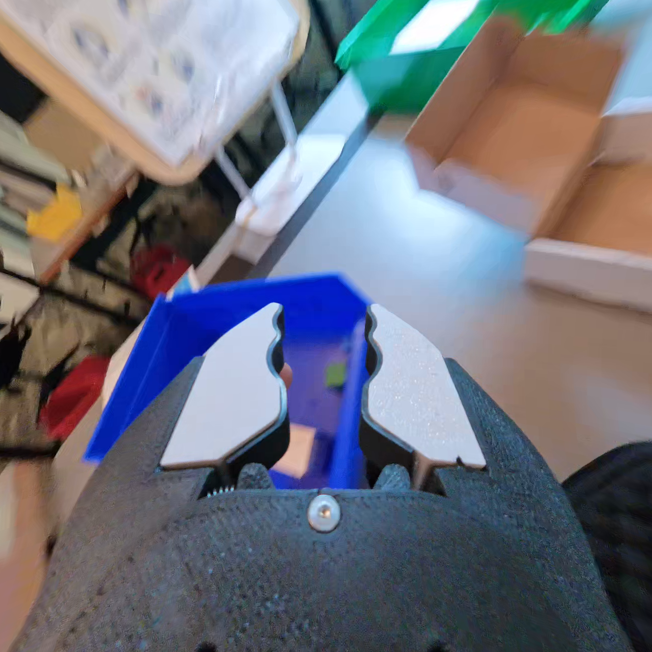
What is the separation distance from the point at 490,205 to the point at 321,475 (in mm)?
285

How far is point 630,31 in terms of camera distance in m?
0.33

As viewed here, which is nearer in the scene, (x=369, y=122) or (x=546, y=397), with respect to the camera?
(x=546, y=397)

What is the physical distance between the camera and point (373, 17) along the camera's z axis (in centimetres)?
44.4

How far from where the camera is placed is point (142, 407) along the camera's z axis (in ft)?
1.14

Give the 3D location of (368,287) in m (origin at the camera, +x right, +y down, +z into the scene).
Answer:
(0.055, -0.049, 0.348)

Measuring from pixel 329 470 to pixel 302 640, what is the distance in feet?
0.83

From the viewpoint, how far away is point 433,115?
230mm

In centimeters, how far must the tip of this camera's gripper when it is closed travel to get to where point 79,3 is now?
47.7

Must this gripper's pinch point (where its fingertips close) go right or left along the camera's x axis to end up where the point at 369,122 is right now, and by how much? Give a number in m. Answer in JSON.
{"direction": "right", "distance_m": 0.081}

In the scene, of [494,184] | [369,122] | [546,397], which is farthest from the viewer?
[369,122]

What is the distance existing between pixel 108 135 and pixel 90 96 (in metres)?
0.04

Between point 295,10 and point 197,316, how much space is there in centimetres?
46.5

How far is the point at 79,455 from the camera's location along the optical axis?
487 mm

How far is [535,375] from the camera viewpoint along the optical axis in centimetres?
23.1

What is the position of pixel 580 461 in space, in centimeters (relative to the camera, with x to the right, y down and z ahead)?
(18.4, 9.8, 19.7)

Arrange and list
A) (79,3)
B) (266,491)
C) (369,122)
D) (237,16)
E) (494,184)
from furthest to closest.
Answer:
(369,122) → (237,16) → (79,3) → (494,184) → (266,491)

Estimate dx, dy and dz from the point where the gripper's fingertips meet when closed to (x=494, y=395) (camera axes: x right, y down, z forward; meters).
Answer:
(0.147, 0.069, 0.094)

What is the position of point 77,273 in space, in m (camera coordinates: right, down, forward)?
(-2.842, -0.596, 3.130)

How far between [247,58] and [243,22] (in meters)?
0.04

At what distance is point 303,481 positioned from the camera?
0.28 meters

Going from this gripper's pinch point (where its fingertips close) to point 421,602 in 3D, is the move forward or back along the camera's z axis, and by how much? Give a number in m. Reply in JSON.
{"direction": "back", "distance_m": 0.104}

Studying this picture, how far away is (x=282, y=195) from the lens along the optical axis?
0.53 metres

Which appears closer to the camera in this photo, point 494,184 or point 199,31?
point 494,184

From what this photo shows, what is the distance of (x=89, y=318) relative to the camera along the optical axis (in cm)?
254.5

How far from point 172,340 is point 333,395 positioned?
0.811 ft

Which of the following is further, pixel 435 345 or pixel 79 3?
pixel 79 3
